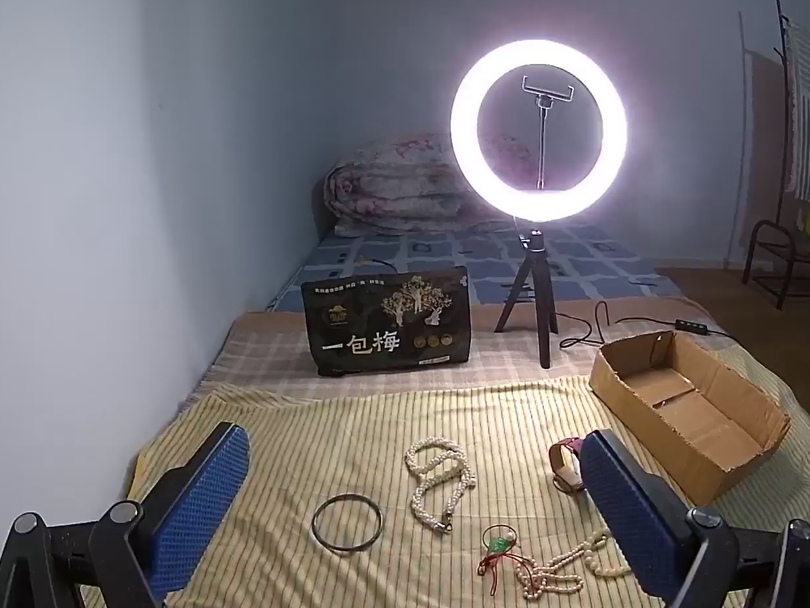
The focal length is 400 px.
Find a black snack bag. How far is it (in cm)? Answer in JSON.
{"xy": [387, 320], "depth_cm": 57.9}
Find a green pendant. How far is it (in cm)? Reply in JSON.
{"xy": [497, 549], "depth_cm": 32.1}
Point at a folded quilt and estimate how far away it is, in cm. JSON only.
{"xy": [403, 183], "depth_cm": 126.9}
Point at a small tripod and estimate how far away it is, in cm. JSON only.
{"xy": [542, 293], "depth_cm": 59.5}
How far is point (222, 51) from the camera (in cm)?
59.6
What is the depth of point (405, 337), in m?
0.59
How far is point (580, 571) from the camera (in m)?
0.29
